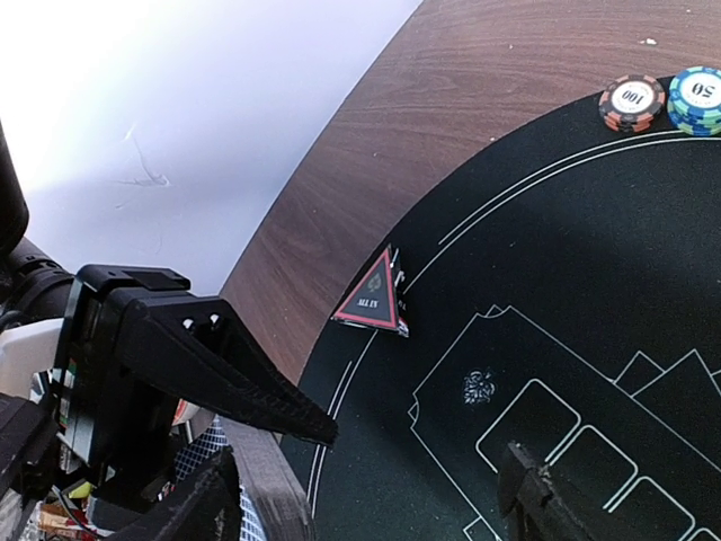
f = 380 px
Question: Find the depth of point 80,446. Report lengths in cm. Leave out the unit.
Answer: 10.0

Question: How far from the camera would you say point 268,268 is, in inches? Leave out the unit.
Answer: 16.1

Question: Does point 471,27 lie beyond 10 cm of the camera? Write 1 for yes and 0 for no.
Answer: 1

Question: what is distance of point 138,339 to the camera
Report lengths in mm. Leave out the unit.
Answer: 102

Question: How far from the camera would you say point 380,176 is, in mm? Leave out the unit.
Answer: 332

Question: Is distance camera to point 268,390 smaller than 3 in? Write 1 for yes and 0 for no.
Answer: 0

